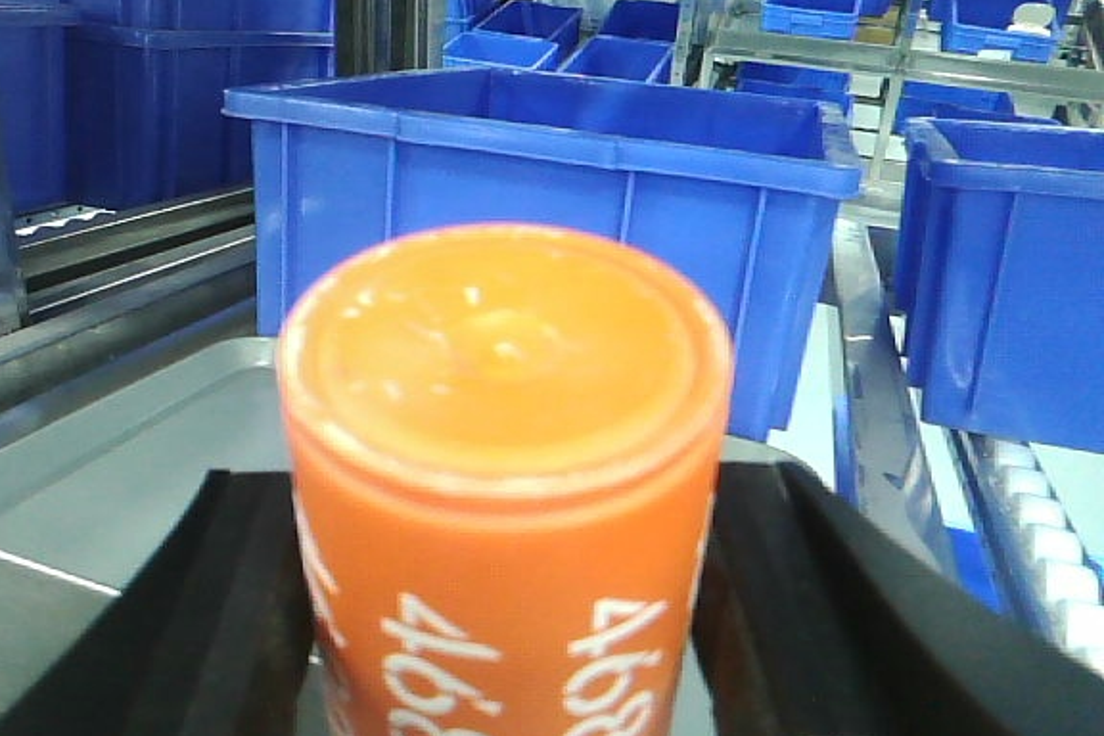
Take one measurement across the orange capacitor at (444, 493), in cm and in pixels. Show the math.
Real size: about 4.0 cm
Opposite edges: (294, 493), (713, 493)
Size in the image = 713 - 294 = 419 px
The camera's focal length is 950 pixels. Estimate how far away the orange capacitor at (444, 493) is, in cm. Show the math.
Depth = focal length * real size / size in the image = 950 * 4.0 / 419 = 9.1 cm
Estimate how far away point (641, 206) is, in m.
0.50
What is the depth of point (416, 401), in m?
0.09
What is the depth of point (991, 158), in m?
0.74
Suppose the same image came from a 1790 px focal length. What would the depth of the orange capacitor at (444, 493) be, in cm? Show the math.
Depth = focal length * real size / size in the image = 1790 * 4.0 / 419 = 17.1 cm
